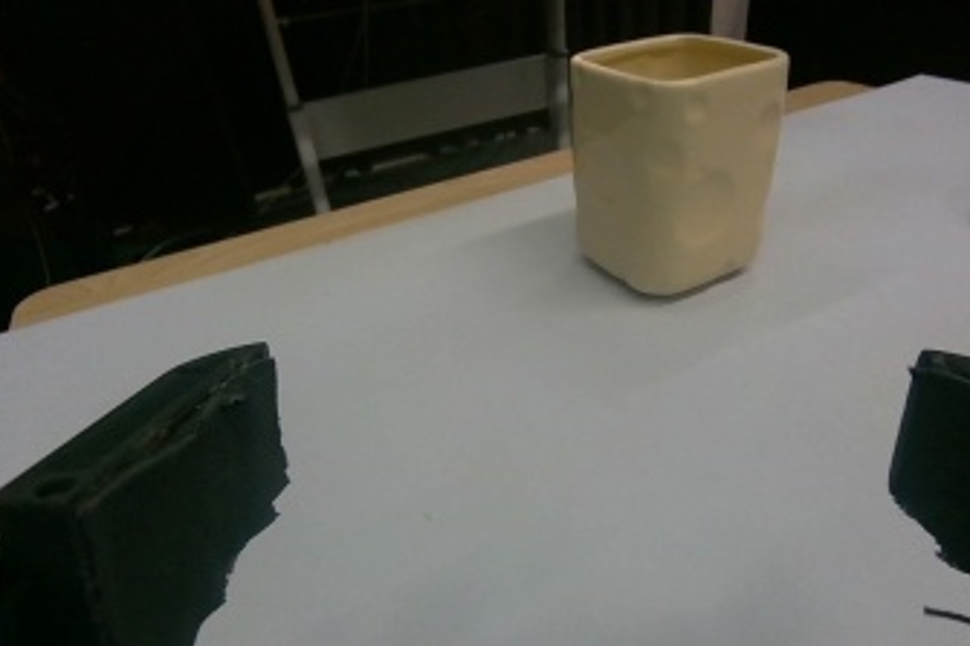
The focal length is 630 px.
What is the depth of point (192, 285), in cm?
38.1
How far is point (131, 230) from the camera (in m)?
1.659
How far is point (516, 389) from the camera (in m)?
0.282
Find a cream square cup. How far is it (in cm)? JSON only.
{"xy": [679, 94], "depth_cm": 26.3}
